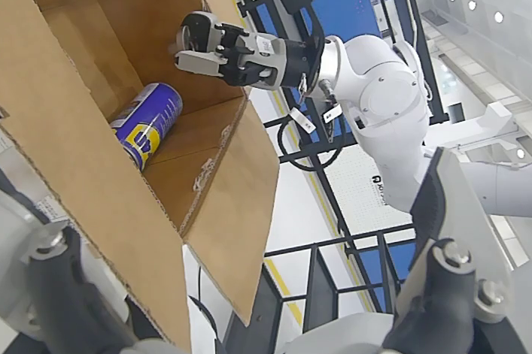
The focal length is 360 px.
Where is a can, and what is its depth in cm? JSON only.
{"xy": [141, 126], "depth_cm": 43.4}
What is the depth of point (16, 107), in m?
0.147
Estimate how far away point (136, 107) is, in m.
0.457
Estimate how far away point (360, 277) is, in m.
3.718
